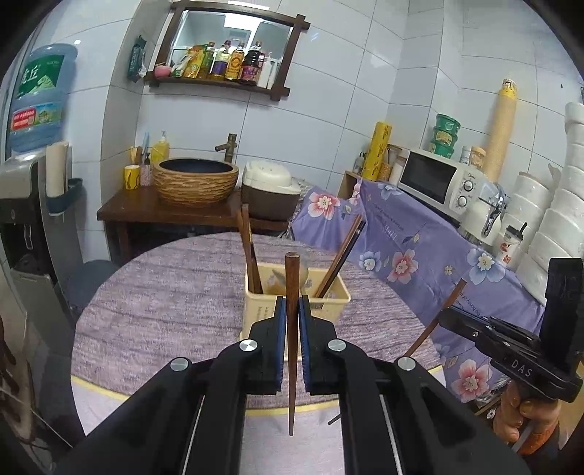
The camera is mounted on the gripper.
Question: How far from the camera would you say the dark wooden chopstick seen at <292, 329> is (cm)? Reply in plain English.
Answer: The camera sees the dark wooden chopstick seen at <292, 329> at a depth of 12.1 cm.

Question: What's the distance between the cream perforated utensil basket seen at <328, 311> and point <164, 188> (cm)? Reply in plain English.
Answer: The 3D distance between the cream perforated utensil basket seen at <328, 311> and point <164, 188> comes to 75.8 cm.

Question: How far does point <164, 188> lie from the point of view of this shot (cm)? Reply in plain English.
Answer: Point <164, 188> has a depth from the camera of 73.4 cm.

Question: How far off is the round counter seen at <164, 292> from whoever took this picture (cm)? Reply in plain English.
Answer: The round counter seen at <164, 292> sits 40.7 cm from the camera.

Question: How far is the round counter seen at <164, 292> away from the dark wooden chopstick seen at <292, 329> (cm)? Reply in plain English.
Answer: The direct distance between the round counter seen at <164, 292> and the dark wooden chopstick seen at <292, 329> works out to 39.5 cm.

